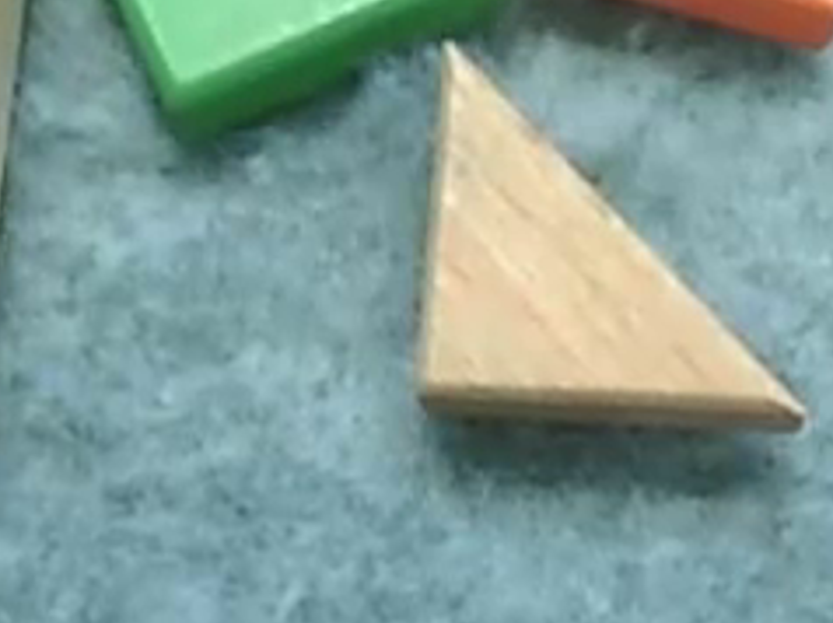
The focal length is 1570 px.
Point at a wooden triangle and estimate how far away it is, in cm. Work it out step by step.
Location: (561, 316)
Opposite edges: (442, 411), (631, 229)
Size in the image = sqrt((631 - 442)**2 + (411 - 229)**2) = 262 px
Real size ~ 2.4 cm
Distance = focal length * real size / size in the image = 1570 * 2.4 / 262 = 14.4 cm
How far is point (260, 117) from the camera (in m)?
0.158
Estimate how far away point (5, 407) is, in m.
0.153
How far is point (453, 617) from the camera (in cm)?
14.8
